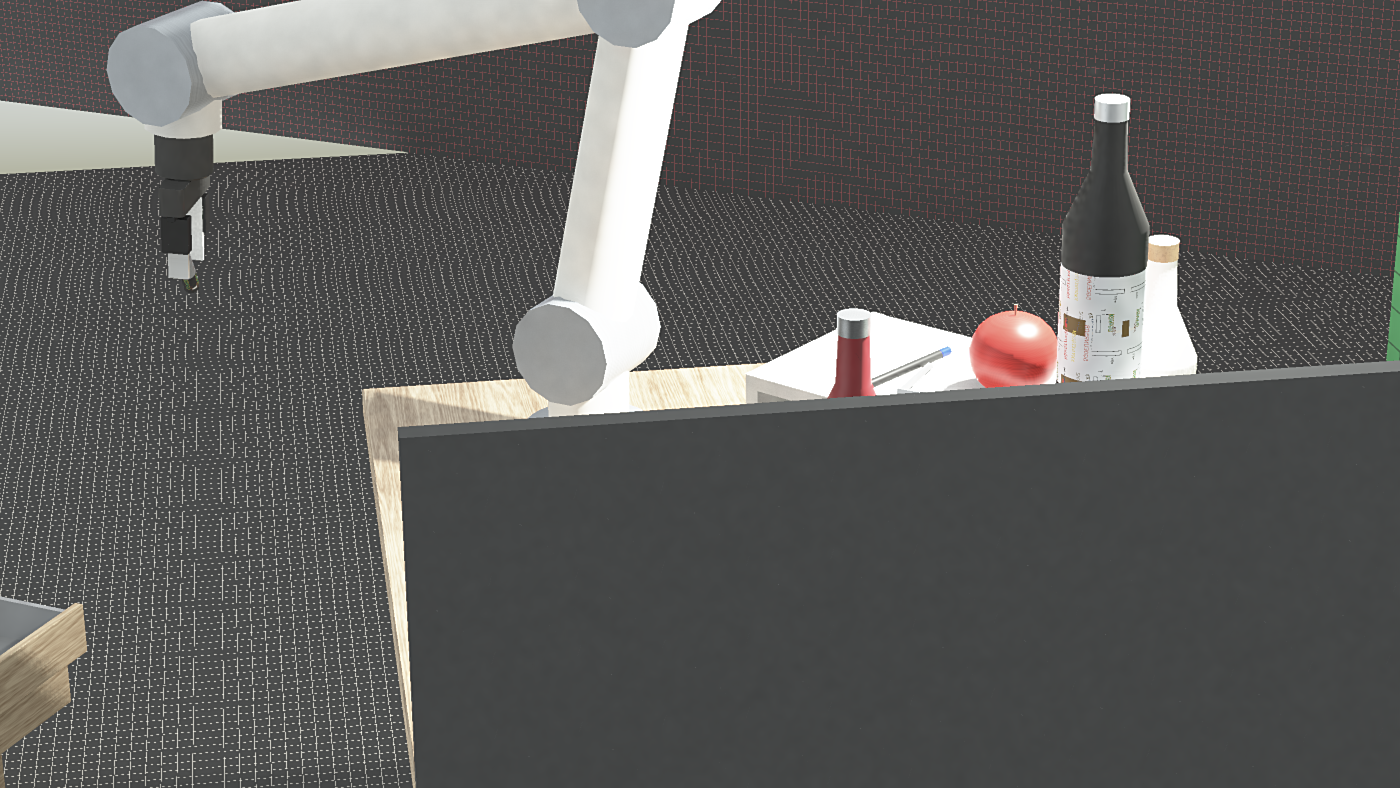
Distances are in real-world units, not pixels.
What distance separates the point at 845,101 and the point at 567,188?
2.362 feet

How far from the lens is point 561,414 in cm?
289.5

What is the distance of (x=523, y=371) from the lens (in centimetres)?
287.6

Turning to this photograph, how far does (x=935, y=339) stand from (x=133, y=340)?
3.398m

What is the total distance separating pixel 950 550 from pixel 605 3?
86.7cm

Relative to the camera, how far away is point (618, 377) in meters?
2.887

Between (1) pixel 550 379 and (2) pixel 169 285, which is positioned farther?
(2) pixel 169 285

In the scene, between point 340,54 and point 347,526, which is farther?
point 347,526

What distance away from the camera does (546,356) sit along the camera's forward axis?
285.6 centimetres

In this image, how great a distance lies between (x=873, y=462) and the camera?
1981 millimetres

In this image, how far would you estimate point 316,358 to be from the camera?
226.77 inches

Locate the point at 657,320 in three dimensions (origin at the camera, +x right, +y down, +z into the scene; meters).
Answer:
(-0.044, -0.076, 2.919)

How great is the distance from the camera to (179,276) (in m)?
3.075

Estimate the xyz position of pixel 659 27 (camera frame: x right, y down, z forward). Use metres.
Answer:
(-0.038, -0.344, 2.669)

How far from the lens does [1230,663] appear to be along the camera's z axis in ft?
6.850

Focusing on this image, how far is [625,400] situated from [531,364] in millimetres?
108

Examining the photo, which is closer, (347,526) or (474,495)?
(474,495)
